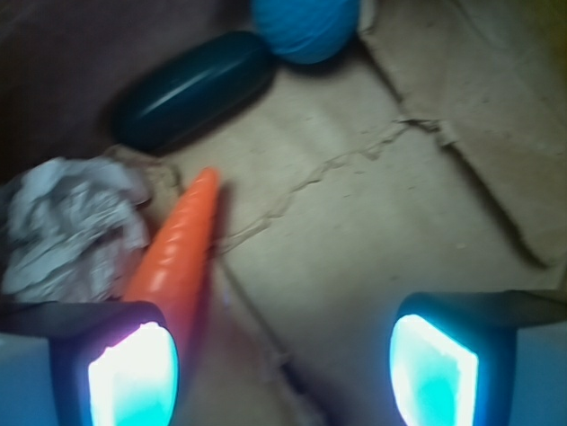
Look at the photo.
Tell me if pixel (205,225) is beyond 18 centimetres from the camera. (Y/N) N.
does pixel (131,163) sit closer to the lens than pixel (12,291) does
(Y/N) N.
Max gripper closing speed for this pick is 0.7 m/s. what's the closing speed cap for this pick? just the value 0.7 m/s
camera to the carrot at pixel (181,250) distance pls 10.1 centimetres.
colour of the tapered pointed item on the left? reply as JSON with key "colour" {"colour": "orange"}
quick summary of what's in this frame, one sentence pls Two glowing gripper fingers over creased brown cardboard, with an orange carrot-like object, crumpled paper, a dark elongated rounded object and a blue ball.
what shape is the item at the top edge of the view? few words round, like a ball
